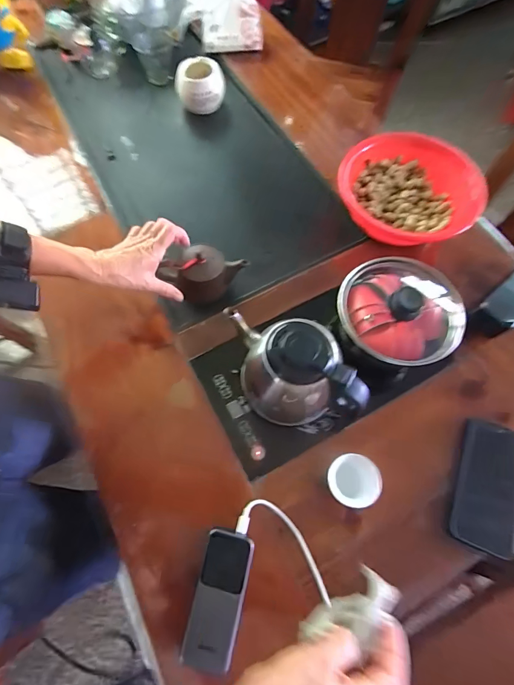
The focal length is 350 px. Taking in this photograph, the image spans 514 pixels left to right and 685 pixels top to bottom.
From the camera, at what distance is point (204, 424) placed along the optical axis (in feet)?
1.684

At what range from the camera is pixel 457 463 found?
1.636ft

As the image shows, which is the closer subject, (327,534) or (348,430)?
(327,534)

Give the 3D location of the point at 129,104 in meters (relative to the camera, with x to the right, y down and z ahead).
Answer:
(-0.289, -0.533, 0.760)

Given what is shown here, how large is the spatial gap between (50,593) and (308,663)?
368mm

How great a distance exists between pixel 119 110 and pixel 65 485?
0.770 meters

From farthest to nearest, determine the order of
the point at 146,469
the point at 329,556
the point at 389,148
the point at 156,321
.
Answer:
1. the point at 389,148
2. the point at 156,321
3. the point at 146,469
4. the point at 329,556

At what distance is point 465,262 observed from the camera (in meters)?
0.616

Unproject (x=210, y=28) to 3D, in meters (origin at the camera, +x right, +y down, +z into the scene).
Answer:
(-0.102, -0.677, 0.738)

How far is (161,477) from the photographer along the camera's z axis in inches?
19.78

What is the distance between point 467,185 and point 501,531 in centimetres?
48.4

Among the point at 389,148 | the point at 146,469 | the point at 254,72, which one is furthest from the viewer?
the point at 254,72

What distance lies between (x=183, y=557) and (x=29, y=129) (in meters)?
1.073

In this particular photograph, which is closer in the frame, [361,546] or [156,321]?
[361,546]

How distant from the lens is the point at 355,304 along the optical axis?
505 millimetres

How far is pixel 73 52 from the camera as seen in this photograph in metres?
0.797

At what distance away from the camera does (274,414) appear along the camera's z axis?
1.593 ft

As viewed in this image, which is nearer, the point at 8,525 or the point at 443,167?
the point at 8,525

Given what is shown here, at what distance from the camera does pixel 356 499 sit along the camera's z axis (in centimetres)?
44.0

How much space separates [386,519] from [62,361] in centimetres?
51.8

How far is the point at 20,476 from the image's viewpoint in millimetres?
411

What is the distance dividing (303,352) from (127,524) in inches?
13.54

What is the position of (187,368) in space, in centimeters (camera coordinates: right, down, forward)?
(-11.1, 4.1, 54.1)
